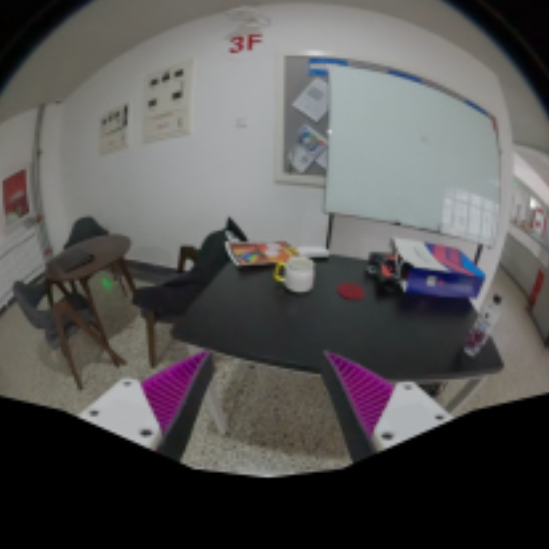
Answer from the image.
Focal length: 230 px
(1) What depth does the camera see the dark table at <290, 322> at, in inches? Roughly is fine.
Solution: Around 24 inches
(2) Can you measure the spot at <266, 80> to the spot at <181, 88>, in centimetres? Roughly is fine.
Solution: Around 73 centimetres
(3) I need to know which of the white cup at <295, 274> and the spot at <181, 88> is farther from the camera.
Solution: The spot at <181, 88>
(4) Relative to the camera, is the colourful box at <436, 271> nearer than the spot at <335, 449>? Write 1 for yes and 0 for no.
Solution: 1
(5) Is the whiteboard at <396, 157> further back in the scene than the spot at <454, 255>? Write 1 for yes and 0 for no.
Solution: 1
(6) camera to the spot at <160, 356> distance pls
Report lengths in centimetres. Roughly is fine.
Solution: Around 139 centimetres
